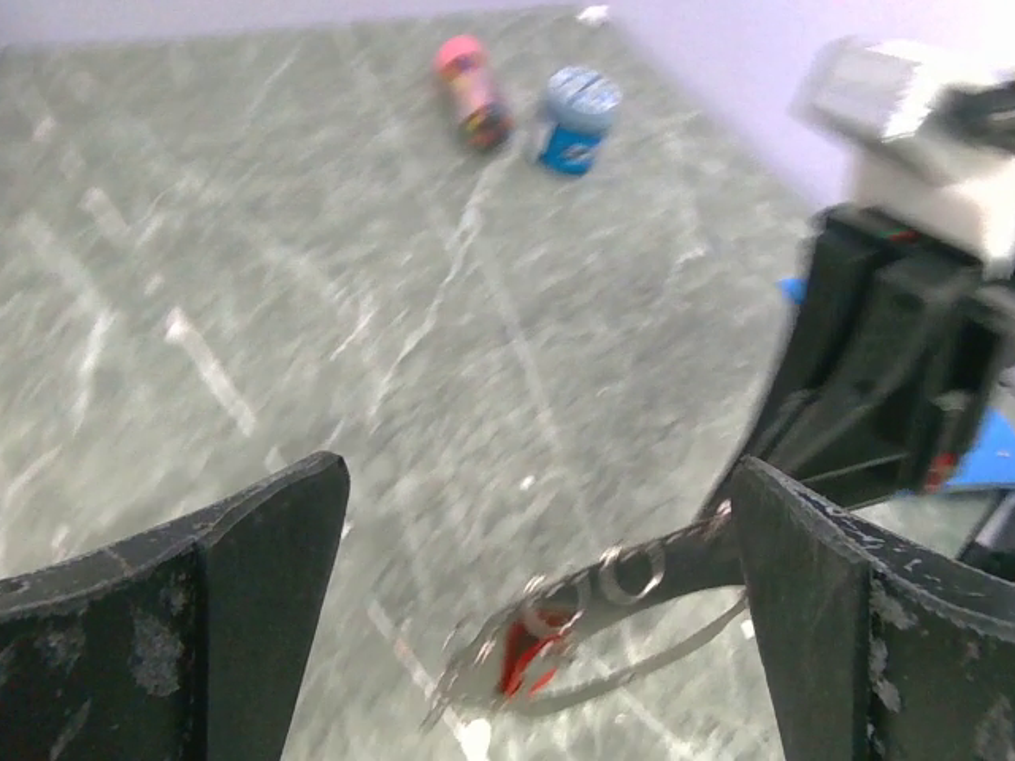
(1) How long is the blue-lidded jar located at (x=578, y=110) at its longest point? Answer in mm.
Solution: 89 millimetres
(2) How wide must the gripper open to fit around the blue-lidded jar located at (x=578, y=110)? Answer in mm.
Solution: 63 millimetres
